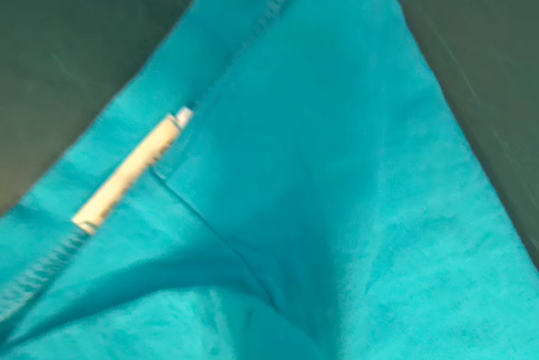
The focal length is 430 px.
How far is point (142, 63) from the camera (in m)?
0.12
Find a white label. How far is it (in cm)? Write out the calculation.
Pixel: (131, 174)
Edge pixels: (80, 228), (186, 108)
Size in pixels = √((186 − 80)² + (228 − 108)²) = 160 px
Physical size ≈ 4.5 cm
Distance = focal length × physical size ÷ size in pixels = 430 × 4.5 ÷ 160 = 12.1 cm
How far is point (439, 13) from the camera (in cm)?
13.7
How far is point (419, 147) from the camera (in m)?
0.14
